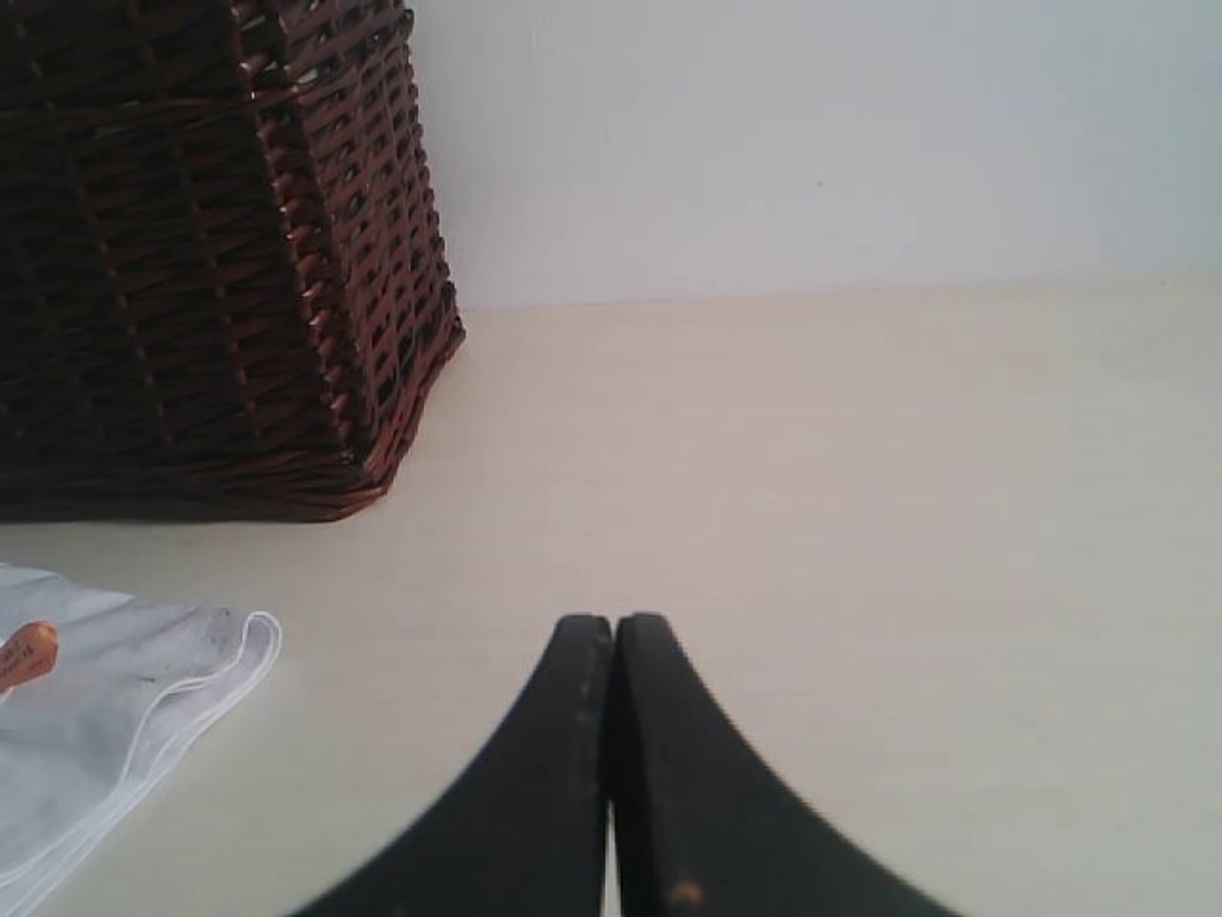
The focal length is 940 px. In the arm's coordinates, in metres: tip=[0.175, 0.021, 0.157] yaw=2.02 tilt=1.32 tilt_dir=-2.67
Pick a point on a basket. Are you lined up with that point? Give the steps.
Basket: at (191, 268)
Where the gripper would land, going straight down: below the picture
Offset right in the picture ≈ -0.189 m
Offset up in the picture ≈ 0.304 m
Picture right, in the arm's axes = (cos(yaw), sin(yaw)) = (cos(2.02), sin(2.02)) = (-0.434, 0.901)
Picture up, in the arm's axes = (-sin(yaw), cos(yaw)) = (-0.901, -0.434)
Move = offset right * picture right + offset up * picture up = -0.189 * (-0.434, 0.901) + 0.304 * (-0.901, -0.434) = (-0.192, -0.302) m
New position = tip + move = (0.175, 0.021) + (-0.192, -0.302) = (-0.017, -0.281) m
Distance to move = sqrt((-0.192)^2 + (-0.302)^2) = 0.358 m
Lined up (within 0.02 m)? 0.358 >= 0.02, so no
